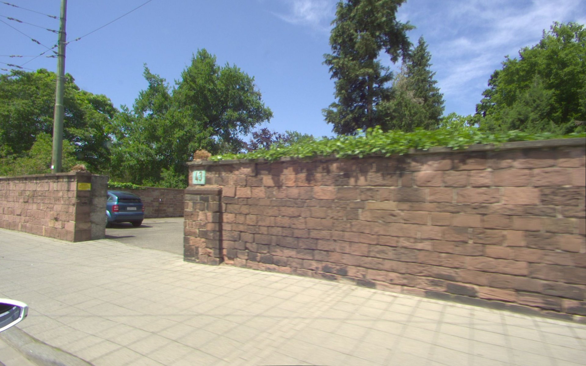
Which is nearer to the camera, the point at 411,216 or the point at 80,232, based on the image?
the point at 411,216

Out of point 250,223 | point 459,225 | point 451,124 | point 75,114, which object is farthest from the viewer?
point 451,124

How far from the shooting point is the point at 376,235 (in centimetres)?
446

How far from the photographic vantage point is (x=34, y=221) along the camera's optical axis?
10.1 m

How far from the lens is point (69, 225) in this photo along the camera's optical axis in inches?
348

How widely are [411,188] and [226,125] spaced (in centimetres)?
2837

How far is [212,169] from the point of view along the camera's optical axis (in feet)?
20.5

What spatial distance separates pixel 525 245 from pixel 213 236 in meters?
5.05

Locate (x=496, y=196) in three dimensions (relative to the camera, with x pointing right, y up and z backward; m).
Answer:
(2.50, -0.10, -3.70)

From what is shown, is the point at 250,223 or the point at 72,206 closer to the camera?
the point at 250,223

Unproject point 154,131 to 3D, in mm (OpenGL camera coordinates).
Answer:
(-13913, 5521, -30125)

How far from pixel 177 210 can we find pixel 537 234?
66.1ft

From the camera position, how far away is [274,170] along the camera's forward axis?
17.8 ft

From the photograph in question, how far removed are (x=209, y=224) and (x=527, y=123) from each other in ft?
57.5

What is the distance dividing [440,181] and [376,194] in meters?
0.89

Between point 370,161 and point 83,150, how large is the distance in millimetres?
31750

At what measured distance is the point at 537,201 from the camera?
351 cm

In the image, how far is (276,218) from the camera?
5.42m

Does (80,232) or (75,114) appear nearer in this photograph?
(80,232)

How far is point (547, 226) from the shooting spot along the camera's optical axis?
3460mm

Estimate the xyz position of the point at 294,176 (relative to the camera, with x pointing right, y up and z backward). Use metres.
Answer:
(0.01, 0.20, -5.24)

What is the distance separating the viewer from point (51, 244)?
26.7 feet

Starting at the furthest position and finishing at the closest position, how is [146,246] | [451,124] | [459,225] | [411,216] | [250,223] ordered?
[451,124] > [146,246] > [250,223] > [411,216] > [459,225]
